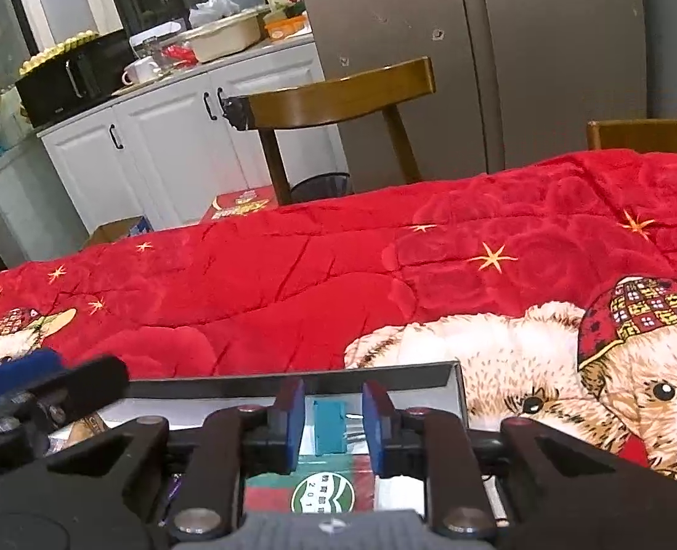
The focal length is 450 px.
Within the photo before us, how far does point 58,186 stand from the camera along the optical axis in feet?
6.533

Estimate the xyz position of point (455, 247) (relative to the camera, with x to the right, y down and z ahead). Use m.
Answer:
(0.085, -0.020, 0.328)

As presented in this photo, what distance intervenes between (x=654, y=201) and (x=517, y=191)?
12.0 centimetres

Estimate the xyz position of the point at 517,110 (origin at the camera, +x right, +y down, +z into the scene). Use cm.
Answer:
(48.7, -44.8, 113.1)

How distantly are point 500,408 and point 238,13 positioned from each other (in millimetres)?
1749

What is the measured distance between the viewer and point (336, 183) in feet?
5.187

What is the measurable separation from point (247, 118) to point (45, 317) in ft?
2.228

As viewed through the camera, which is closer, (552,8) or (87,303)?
(87,303)

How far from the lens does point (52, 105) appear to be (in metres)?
1.616

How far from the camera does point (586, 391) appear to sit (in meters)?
0.206

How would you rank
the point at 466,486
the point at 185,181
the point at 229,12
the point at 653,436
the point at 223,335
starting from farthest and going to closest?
the point at 185,181
the point at 229,12
the point at 223,335
the point at 653,436
the point at 466,486

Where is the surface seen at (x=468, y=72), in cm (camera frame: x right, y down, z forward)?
(34.2, -53.0, 109.2)

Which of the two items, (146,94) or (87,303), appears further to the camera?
(146,94)

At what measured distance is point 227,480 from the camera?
66mm

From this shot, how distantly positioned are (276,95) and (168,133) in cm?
92.8

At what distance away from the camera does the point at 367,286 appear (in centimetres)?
32.3

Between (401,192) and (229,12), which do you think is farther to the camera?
(229,12)

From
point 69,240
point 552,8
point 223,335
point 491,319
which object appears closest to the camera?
point 491,319

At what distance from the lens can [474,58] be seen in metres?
1.064

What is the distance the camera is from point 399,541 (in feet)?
0.170

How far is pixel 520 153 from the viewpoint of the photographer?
120.0 centimetres

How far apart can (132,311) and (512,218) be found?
32.5cm

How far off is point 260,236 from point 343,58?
2.905 ft
